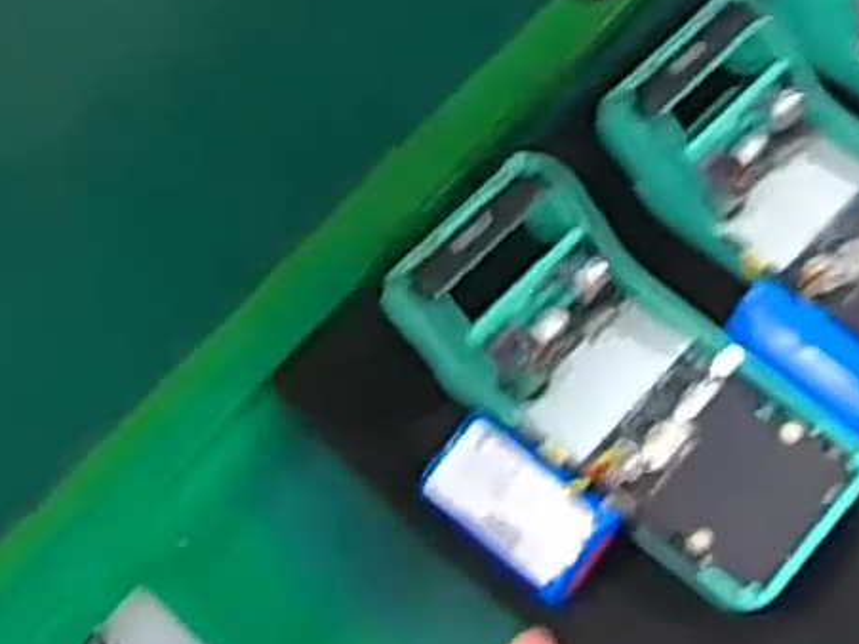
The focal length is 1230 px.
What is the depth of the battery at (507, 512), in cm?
42.9
